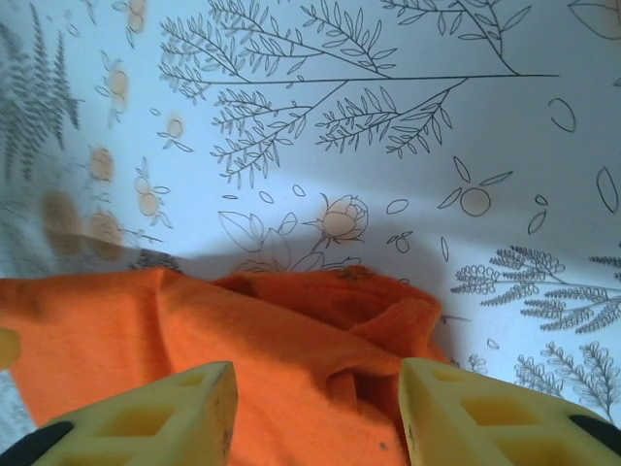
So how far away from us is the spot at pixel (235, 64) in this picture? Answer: 15.3 cm
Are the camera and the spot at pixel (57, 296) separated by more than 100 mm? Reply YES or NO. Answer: YES
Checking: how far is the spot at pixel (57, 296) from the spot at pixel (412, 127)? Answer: 19.0 cm
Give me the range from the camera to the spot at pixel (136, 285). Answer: 18.3 cm
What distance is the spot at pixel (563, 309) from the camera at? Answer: 11.6 cm
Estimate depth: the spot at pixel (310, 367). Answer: 11.4 cm
